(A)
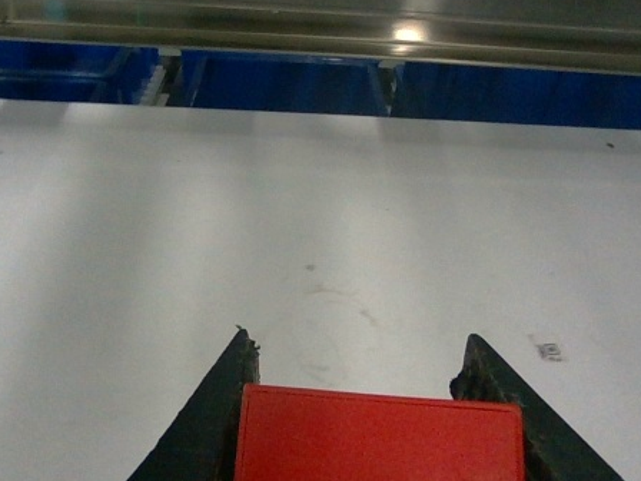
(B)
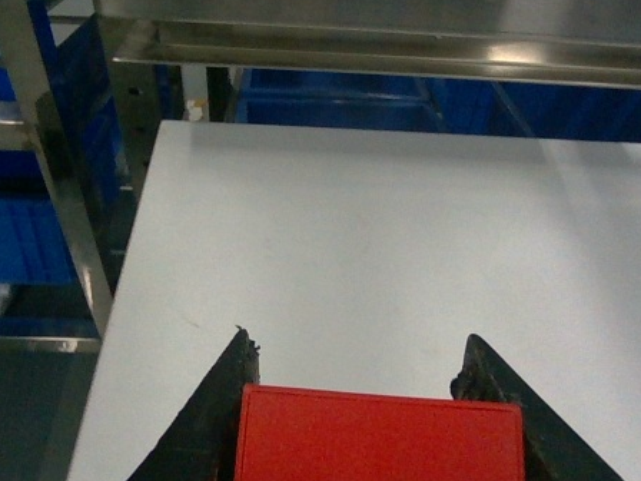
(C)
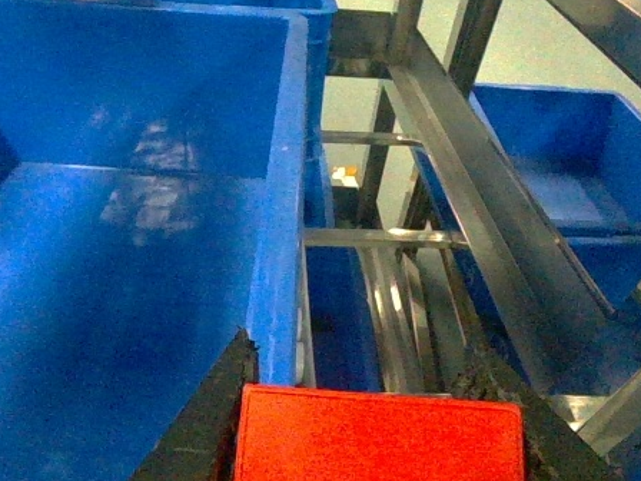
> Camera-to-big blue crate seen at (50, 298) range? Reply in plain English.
The range from the camera to the big blue crate seen at (50, 298) is 44.4 cm.
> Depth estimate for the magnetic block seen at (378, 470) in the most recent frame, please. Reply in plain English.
The magnetic block seen at (378, 470) in the most recent frame appears at a camera distance of 6.9 cm.
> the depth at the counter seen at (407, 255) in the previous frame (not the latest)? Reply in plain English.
The estimated depth of the counter seen at (407, 255) in the previous frame (not the latest) from the camera is 42.4 cm.
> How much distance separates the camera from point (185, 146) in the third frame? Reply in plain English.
Point (185, 146) in the third frame has a depth from the camera of 57.3 cm.
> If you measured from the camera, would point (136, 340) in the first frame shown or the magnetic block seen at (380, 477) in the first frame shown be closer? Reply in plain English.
For point (136, 340) in the first frame shown versus the magnetic block seen at (380, 477) in the first frame shown, closer to the camera is the magnetic block seen at (380, 477) in the first frame shown.
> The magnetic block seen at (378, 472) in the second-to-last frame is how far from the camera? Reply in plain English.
The camera is separated from the magnetic block seen at (378, 472) in the second-to-last frame by 6.5 cm.
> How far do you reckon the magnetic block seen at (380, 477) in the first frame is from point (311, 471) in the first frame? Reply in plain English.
Taking depth into account, the magnetic block seen at (380, 477) in the first frame and point (311, 471) in the first frame are 0.8 cm apart.
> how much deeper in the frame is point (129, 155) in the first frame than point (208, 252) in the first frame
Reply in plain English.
Relative to point (208, 252) in the first frame, point (129, 155) in the first frame is further back by 6.2 cm.
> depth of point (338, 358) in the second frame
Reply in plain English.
Measured from the camera, point (338, 358) in the second frame is 36.2 cm away.
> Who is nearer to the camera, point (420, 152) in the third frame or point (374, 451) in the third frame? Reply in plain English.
Between point (420, 152) in the third frame and point (374, 451) in the third frame, the one that comes first in depth is point (374, 451) in the third frame.
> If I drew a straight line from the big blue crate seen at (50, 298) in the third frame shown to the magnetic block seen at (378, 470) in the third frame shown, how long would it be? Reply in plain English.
The big blue crate seen at (50, 298) in the third frame shown and the magnetic block seen at (378, 470) in the third frame shown are 43.5 cm apart.
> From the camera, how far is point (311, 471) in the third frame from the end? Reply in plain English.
The z-distance from the camera to point (311, 471) in the third frame from the end is 6.8 cm.
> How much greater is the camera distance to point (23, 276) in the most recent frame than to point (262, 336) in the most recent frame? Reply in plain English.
The range offset of point (23, 276) in the most recent frame beyond point (262, 336) in the most recent frame is 25.1 cm.
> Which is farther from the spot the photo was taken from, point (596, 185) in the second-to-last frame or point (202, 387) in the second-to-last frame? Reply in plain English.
Checking point (596, 185) in the second-to-last frame against point (202, 387) in the second-to-last frame, the farther from the camera turns out to be point (596, 185) in the second-to-last frame.
